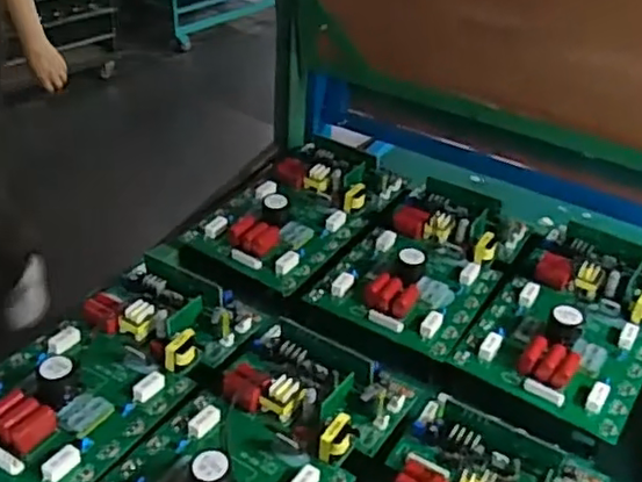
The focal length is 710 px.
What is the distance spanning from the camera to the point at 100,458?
44.7 cm

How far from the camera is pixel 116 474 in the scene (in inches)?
17.24

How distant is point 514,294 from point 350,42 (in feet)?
0.94

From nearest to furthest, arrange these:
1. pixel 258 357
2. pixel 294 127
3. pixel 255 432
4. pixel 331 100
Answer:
pixel 255 432 < pixel 258 357 < pixel 294 127 < pixel 331 100

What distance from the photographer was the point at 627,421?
50.4 centimetres

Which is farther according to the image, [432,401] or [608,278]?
[608,278]

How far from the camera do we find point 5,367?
502 millimetres

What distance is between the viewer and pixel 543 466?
45.4 centimetres

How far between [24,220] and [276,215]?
57.43 inches

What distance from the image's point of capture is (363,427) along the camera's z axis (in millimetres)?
488

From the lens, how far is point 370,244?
0.65 meters

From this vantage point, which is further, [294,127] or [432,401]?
[294,127]

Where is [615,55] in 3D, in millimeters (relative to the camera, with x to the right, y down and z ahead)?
(238, -150, 585)

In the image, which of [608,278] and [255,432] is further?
[608,278]

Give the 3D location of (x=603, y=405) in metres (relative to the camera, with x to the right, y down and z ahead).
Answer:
(0.197, 0.115, 0.508)

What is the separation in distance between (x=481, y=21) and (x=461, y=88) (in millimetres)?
70

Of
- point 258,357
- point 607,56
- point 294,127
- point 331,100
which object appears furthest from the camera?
point 331,100

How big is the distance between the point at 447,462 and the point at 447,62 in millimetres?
359

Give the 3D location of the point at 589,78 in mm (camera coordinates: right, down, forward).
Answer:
(225, -137, 609)

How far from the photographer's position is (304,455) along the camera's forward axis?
18.12 inches

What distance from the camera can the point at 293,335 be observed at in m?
0.53

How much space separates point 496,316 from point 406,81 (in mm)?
245

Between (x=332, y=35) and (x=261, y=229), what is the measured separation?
8.50 inches
